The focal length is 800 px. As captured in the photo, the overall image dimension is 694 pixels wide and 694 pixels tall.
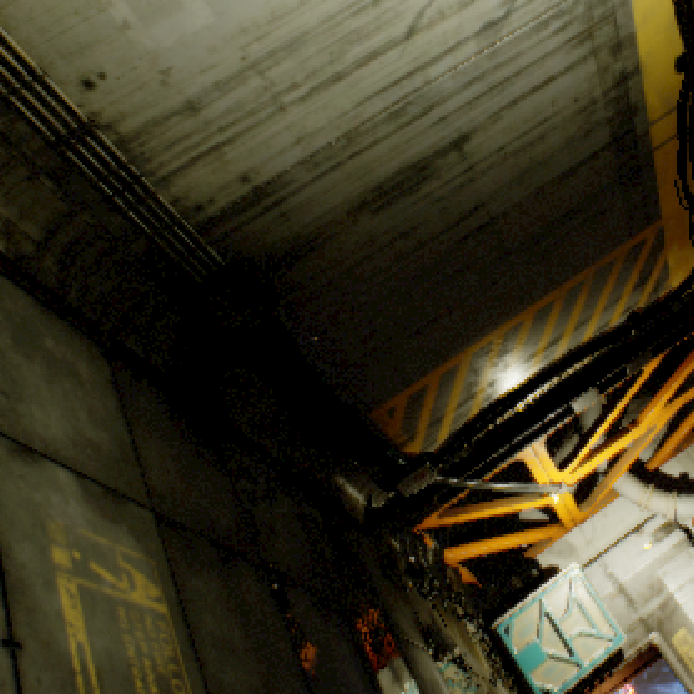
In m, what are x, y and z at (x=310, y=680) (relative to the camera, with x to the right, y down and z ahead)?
(-0.18, 2.39, 6.43)

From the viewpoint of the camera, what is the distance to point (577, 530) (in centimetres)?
1629

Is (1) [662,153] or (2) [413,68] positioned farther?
(1) [662,153]

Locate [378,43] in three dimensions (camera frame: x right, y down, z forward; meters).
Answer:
(0.26, -2.44, 6.19)

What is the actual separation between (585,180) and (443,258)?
1833mm

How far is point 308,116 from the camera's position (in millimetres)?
6474

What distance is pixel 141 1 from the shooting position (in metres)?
5.34

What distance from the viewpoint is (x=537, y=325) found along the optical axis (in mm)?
10179

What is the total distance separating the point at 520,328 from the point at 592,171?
96.2 inches

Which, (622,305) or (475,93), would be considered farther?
(622,305)

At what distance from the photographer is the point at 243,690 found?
539 centimetres

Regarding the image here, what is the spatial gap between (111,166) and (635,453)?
1184cm

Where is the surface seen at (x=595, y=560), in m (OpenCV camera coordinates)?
(4.88, 4.06, 15.48)

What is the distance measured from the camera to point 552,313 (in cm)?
1011

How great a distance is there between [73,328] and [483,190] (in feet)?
12.9

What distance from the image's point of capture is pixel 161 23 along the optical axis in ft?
18.0

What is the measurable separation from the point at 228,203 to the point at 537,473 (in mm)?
8588

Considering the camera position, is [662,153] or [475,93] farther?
[662,153]

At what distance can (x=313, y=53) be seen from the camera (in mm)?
6061

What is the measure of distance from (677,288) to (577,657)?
23.9 feet

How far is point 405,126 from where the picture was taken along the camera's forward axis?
22.7 ft

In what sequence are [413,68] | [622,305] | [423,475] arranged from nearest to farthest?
[413,68] < [622,305] < [423,475]

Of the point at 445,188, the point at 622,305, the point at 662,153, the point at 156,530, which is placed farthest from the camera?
the point at 622,305
